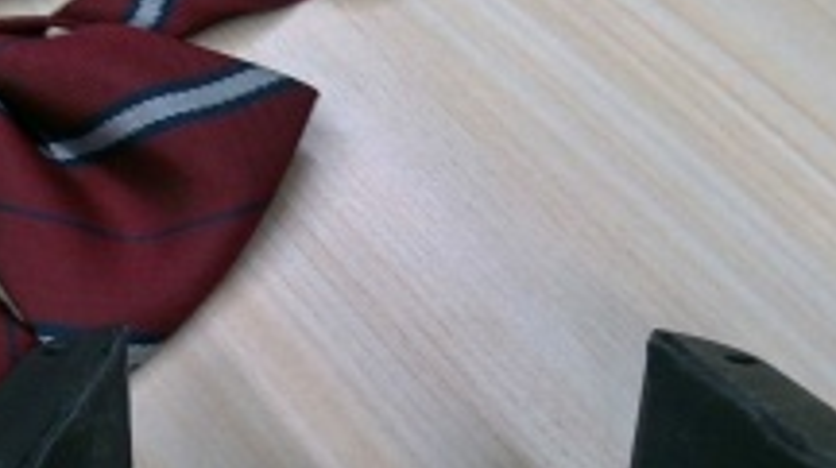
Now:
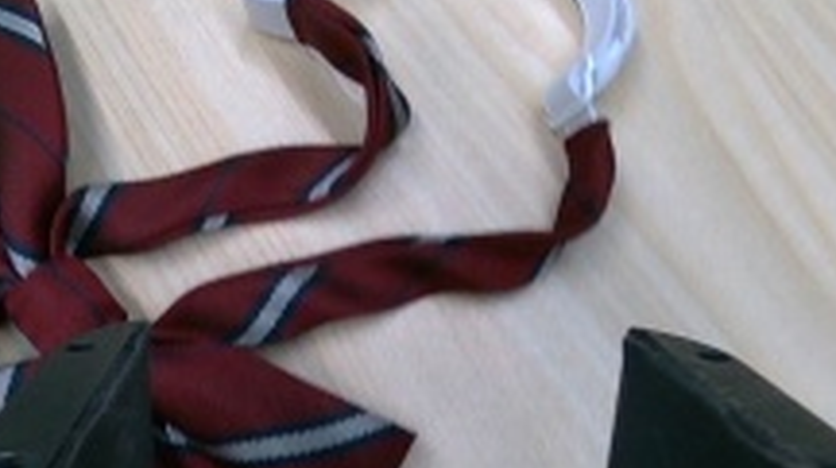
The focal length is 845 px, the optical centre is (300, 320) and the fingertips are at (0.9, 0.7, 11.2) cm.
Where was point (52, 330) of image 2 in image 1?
out of view
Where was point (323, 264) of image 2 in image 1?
out of view
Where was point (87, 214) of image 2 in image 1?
out of view
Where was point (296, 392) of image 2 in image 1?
[180, 51]
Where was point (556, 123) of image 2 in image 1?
out of view
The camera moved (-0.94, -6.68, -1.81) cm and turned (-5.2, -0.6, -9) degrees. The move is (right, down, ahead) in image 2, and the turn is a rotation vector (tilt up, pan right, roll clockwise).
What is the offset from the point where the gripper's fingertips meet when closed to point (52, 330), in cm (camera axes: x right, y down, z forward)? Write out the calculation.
Match in image 1: out of view, so can't triangulate
Depth ≈ 14.5 cm
Right of the camera = (x - centre x) * depth / focal length = (52 - 300) * 14.5 / 845 = -4.3 cm
Down from the camera = (y - centre y) * depth / focal length = (330 - 320) * 14.5 / 845 = 0.2 cm
Offset = (right, down, depth) - fingertips = (-4.3, 0.2, 14.5) - (0.9, 0.7, 11.2) = (-5.2, -0.5, 3.3) cm
Is that point where the fingertips would close? no
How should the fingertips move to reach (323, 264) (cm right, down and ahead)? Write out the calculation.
Match in image 1: out of view, so can't triangulate
Depth ≈ 15.7 cm
Right of the camera = (x - centre x) * depth / focal length = (323 - 300) * 15.7 / 845 = 0.4 cm
Down from the camera = (y - centre y) * depth / focal length = (264 - 320) * 15.7 / 845 = -1.0 cm
Offset = (right, down, depth) - fingertips = (0.4, -1.0, 15.7) - (0.9, 0.7, 11.2) = (-0.5, -1.7, 4.5) cm
Is that point where the fingertips would close? no
